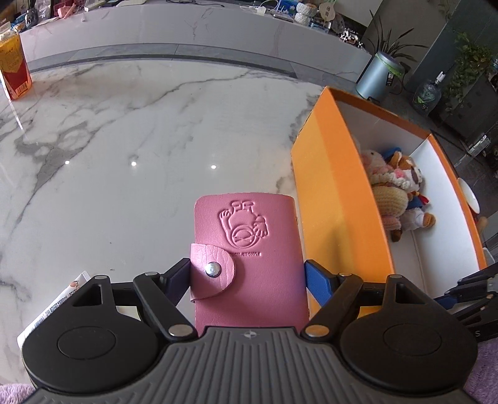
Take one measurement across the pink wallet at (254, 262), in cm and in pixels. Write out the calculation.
True size ≈ 6.3 cm
Edges: (191, 264), (302, 261)
Size in pixels = √((302 − 191)² + (264 − 261)²) = 111 px
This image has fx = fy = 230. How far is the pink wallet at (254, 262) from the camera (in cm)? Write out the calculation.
Distance from the camera = focal length × true size ÷ size in pixels = 230 × 6.3 ÷ 111 = 13.1 cm
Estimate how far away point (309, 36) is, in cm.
119.7
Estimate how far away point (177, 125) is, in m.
0.283
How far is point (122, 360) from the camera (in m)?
0.043
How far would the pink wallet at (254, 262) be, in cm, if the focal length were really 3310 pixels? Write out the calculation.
Distance from the camera = focal length × true size ÷ size in pixels = 3310 × 6.3 ÷ 111 = 187.9 cm
